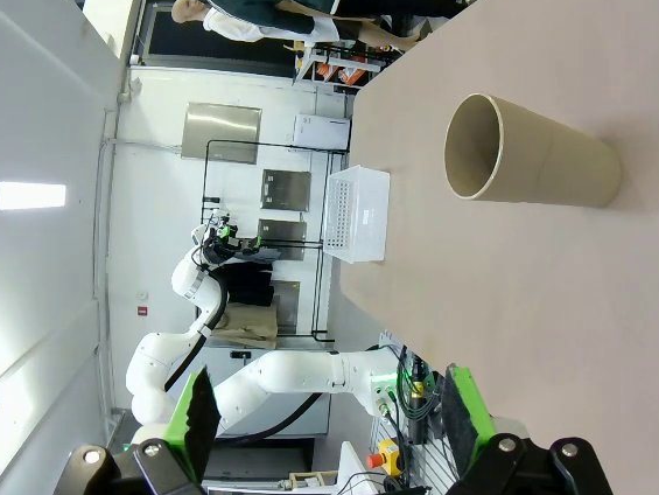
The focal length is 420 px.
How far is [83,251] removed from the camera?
3.44 meters

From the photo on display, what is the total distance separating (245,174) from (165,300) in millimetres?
1526

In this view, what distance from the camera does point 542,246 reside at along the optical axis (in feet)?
1.43

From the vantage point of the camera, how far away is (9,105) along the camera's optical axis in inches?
80.95

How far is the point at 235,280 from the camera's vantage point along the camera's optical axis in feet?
13.23

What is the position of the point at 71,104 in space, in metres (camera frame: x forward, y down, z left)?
(2.931, -1.197, 2.143)

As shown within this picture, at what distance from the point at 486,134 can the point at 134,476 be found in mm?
362

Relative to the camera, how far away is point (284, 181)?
4207mm

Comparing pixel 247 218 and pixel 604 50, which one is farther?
pixel 247 218

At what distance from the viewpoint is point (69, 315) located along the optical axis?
3.14m

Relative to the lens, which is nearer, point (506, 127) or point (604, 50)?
point (506, 127)

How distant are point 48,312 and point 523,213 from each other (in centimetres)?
338.2

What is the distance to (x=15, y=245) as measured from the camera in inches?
90.77

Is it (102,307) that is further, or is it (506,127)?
(102,307)

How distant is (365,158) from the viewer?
42.58 inches

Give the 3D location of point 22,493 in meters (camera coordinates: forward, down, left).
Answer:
(2.012, 1.709, 2.130)

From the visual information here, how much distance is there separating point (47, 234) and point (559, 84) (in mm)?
3366
